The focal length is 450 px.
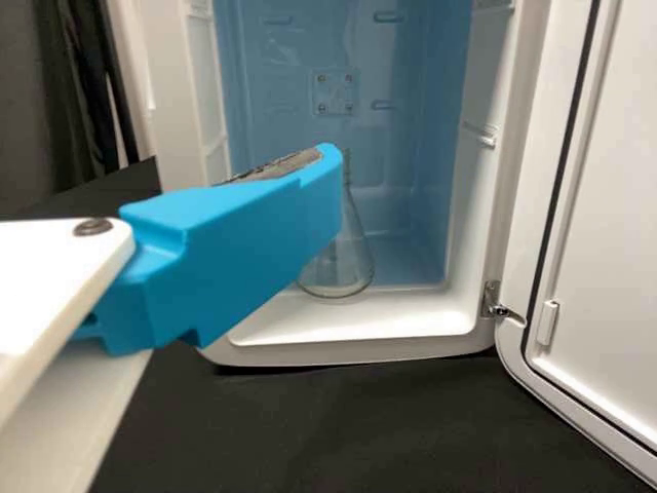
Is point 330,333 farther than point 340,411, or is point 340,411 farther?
point 330,333

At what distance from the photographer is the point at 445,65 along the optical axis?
1.425ft

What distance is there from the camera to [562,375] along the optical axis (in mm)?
321

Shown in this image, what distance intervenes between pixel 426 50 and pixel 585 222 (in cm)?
27.4

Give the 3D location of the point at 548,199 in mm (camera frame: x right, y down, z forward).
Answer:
(150, -32, 302)

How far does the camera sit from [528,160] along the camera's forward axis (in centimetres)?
31.0

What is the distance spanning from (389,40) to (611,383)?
1.223 feet

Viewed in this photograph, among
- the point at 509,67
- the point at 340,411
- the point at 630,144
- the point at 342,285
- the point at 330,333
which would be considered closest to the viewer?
the point at 630,144

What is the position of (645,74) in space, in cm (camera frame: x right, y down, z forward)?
(17.3, -9.4, 24.4)

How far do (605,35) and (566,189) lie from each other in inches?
3.54

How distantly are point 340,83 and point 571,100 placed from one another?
0.262 metres

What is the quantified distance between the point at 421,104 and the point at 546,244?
0.250 meters

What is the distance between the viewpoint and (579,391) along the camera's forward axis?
0.311m

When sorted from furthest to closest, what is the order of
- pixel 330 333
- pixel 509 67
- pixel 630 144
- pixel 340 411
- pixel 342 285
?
pixel 342 285 > pixel 330 333 > pixel 340 411 > pixel 509 67 > pixel 630 144

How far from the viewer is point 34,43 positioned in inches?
41.27

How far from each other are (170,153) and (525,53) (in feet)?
0.808

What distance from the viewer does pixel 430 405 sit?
347 millimetres

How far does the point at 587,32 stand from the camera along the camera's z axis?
0.856 ft

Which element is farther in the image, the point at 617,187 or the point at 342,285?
the point at 342,285

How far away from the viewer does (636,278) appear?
0.267 meters

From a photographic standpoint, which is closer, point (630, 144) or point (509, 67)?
point (630, 144)

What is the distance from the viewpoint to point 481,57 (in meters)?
0.338

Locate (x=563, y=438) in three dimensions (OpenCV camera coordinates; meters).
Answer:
(0.167, 0.134, 0.317)
